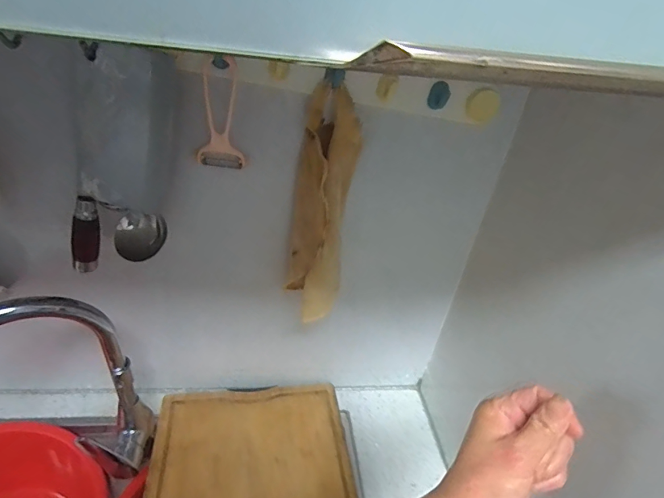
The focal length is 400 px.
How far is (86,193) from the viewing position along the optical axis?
481 mm

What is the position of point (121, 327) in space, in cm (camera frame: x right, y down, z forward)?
(-36.8, 13.8, 68.5)

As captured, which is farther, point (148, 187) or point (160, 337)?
point (160, 337)

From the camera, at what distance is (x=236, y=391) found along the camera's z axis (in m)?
0.748

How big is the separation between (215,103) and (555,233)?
18.92 inches

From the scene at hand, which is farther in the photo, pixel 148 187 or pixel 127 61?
pixel 148 187

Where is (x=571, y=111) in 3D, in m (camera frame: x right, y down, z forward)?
(0.298, -0.172, 0.509)

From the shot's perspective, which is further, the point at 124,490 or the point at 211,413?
the point at 211,413

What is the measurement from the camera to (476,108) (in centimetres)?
50.3

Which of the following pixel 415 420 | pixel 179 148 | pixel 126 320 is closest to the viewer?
pixel 179 148

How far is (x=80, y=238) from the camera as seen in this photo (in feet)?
1.635

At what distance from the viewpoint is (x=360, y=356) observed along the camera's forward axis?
2.554 feet

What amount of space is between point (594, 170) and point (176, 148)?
53.1 centimetres

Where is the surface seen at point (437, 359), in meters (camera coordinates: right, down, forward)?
(0.208, 0.220, 0.799)

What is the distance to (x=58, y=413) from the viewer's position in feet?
2.281

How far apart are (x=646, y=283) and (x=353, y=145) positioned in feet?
1.062

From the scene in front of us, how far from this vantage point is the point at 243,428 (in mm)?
677

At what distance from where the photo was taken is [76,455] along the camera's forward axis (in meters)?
0.692

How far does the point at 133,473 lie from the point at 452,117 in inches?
27.43

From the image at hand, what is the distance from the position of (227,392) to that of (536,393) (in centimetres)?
57.7

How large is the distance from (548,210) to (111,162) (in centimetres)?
58.0

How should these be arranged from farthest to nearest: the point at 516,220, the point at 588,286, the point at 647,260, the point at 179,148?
the point at 516,220, the point at 179,148, the point at 588,286, the point at 647,260

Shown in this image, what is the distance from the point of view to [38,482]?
2.239ft
